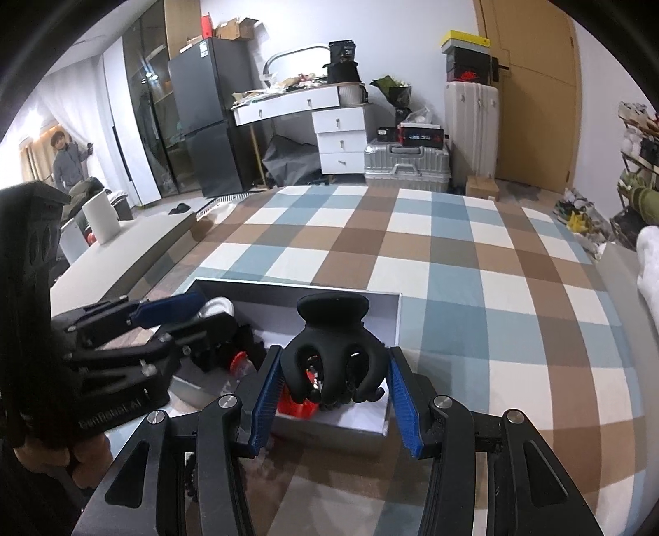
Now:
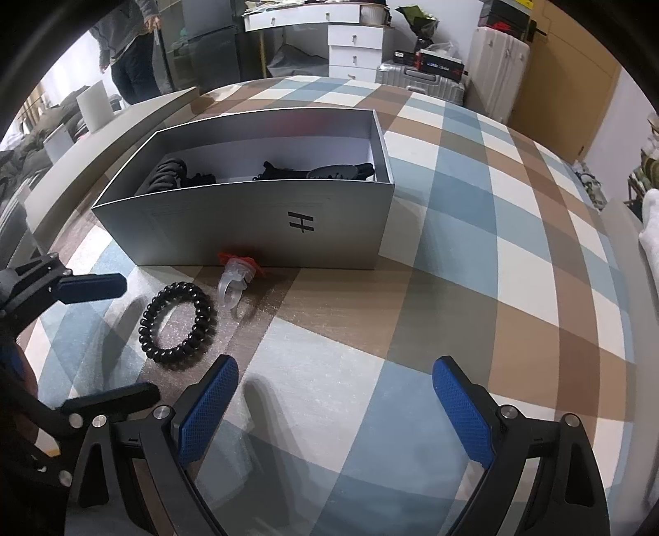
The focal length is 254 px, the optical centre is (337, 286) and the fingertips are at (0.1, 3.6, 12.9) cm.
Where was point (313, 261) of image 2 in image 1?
[319, 442]
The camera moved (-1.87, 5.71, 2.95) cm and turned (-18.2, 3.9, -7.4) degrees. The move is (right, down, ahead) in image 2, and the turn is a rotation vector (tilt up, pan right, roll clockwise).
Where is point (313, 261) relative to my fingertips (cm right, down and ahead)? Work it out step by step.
Match in image 1: (319, 442)
Lens distortion: too large to triangulate
Depth by eye ~ 14.7 cm
Right of the camera = (x - centre x) * depth / focal length = (313 - 337) * 14.7 / 254 = -1.4 cm
Down from the camera = (y - centre y) * depth / focal length = (261 - 286) * 14.7 / 254 = -1.4 cm
From the fingertips = (right, down, depth) - fingertips = (-1.4, -1.4, 14.7) - (0.1, 3.6, 12.9) = (-1.5, -5.0, 1.8) cm
Is that point where the fingertips would close? no
